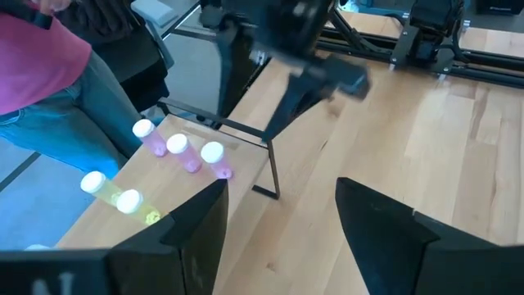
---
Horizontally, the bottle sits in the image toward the left.
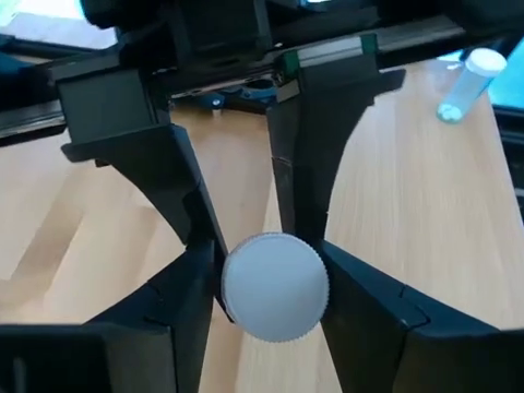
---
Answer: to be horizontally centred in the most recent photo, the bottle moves left.
